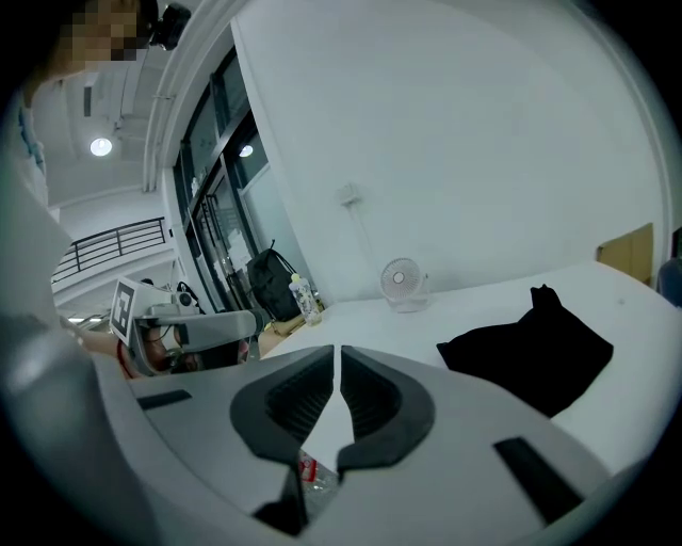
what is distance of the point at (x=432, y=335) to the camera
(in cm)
36.7
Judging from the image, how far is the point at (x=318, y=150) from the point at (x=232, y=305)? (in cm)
281.4
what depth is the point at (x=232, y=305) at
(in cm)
250.6
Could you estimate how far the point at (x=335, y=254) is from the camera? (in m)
0.841
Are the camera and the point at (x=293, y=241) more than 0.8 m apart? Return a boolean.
True
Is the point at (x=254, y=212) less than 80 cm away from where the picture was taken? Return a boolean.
False
